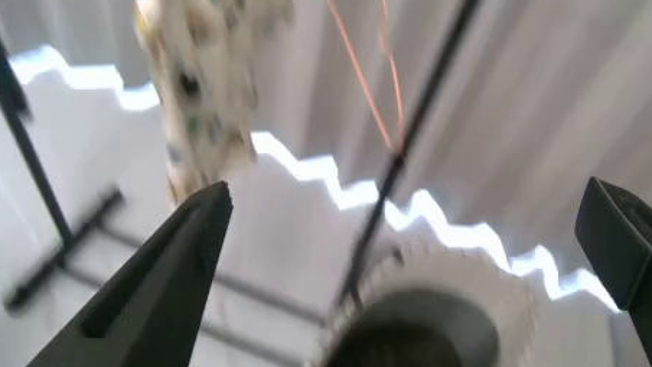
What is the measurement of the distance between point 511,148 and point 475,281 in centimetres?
42.1

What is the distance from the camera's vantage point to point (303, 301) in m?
1.301

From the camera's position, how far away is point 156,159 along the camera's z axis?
4.898 feet

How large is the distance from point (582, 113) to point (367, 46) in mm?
534

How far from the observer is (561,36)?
926 millimetres

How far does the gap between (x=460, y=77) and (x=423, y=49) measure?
0.111m

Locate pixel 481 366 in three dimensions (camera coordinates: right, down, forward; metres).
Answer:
(0.345, 0.408, 0.992)

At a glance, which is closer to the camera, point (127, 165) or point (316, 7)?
point (316, 7)

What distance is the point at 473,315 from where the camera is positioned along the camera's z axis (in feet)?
3.267

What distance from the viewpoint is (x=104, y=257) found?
1276mm

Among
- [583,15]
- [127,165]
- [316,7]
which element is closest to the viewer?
[583,15]

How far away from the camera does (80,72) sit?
157.7 cm

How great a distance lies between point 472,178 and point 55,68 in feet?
4.440

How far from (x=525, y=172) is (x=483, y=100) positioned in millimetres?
244

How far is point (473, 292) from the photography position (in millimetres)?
955

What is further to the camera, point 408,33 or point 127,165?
point 127,165

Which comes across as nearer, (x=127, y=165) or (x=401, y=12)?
(x=401, y=12)

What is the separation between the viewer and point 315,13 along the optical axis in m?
1.160

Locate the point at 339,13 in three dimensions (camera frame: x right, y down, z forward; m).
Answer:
(0.035, -0.403, 1.132)

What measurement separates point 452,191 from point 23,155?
42.35 inches

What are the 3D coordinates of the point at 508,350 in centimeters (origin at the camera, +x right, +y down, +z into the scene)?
(37.1, 34.0, 90.2)

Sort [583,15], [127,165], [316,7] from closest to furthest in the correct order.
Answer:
1. [583,15]
2. [316,7]
3. [127,165]

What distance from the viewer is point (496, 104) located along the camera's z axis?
1.120m
